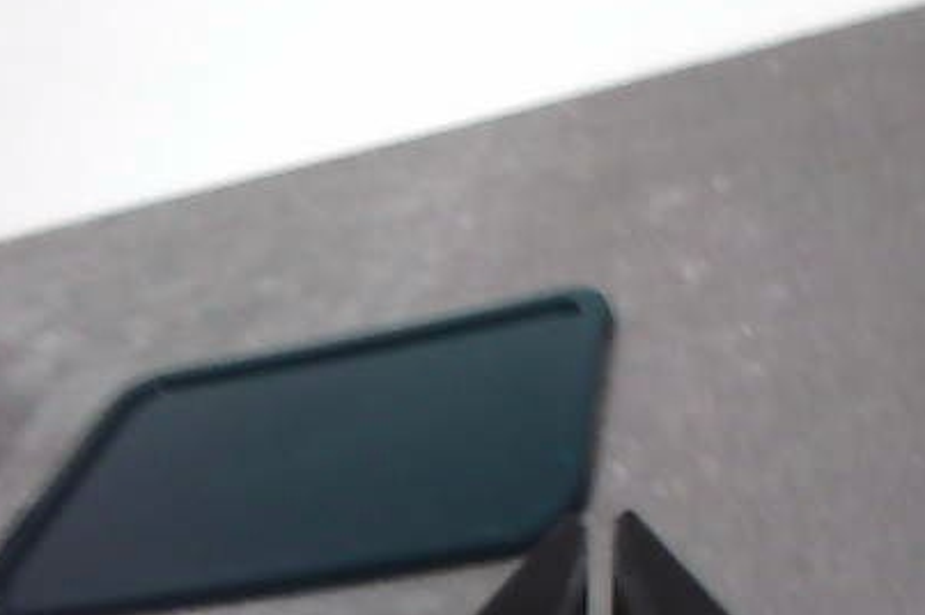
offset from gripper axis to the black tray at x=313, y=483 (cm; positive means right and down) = -12, 15
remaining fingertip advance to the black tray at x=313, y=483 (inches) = 11
